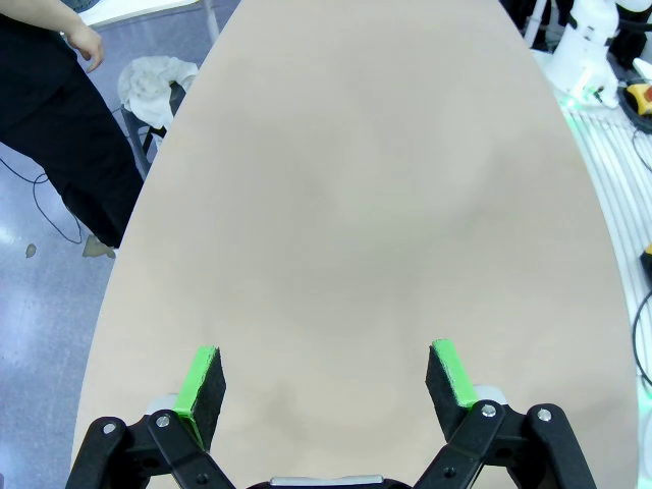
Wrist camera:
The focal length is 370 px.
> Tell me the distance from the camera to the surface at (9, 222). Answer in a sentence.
It's roughly 1549 millimetres from the lens.
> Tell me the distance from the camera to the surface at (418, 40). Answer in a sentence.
It's roughly 563 millimetres from the lens.
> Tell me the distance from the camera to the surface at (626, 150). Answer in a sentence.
It's roughly 628 millimetres from the lens.
